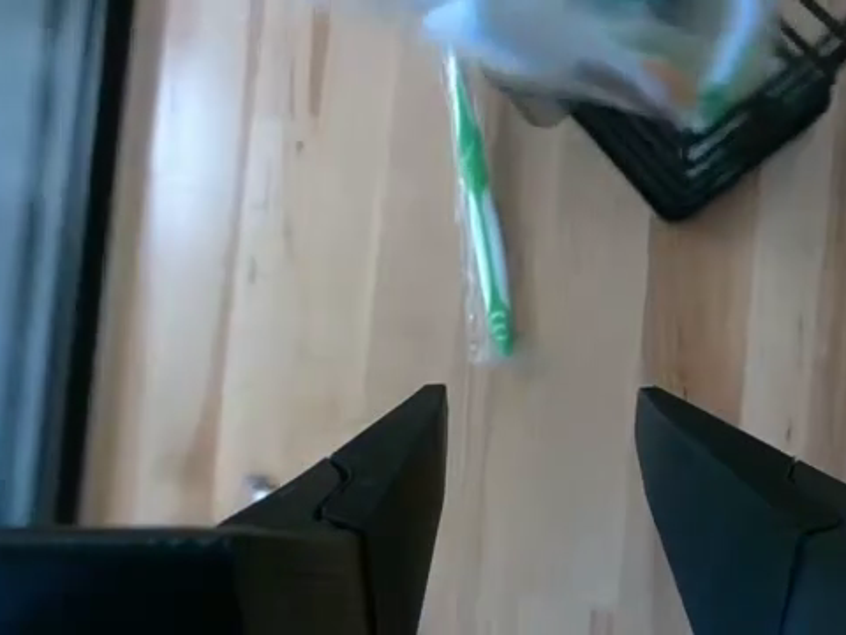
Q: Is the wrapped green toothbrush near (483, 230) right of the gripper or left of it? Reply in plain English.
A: The answer is left.
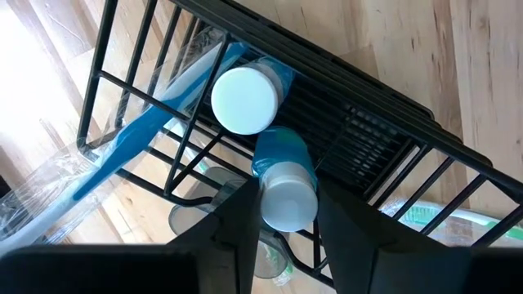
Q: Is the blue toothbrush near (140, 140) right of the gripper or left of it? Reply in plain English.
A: The answer is left.
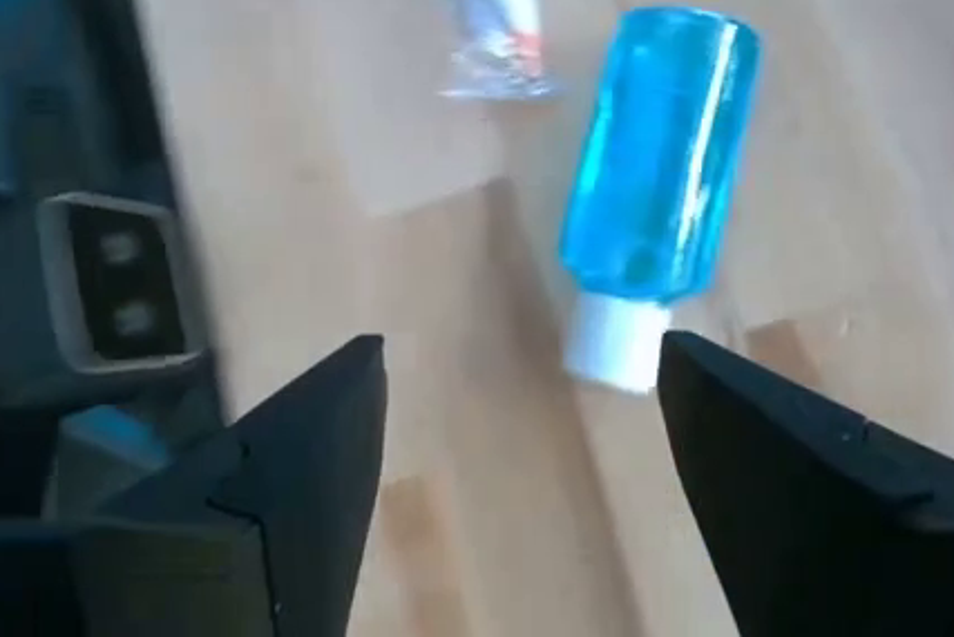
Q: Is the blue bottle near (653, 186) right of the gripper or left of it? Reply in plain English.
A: The answer is right.
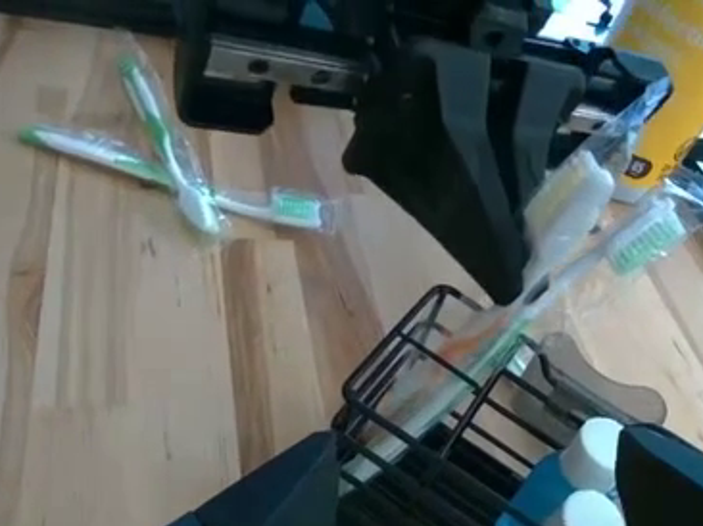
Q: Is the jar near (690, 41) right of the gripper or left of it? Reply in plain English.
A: The answer is right.
